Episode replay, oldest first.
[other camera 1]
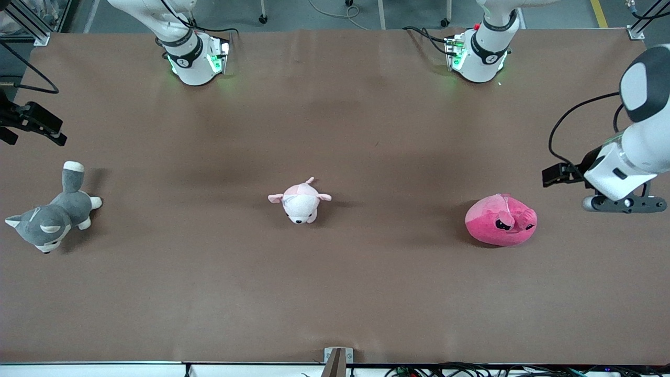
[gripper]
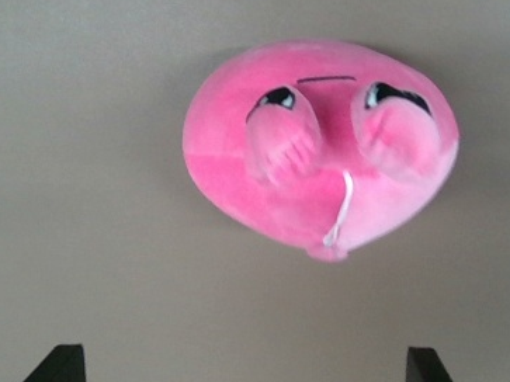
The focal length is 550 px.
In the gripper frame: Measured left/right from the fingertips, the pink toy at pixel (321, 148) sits 32 millimetres to the right.
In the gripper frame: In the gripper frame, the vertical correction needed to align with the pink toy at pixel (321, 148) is 64 millimetres up.
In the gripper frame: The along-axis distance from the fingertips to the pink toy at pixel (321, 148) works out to 127 millimetres.
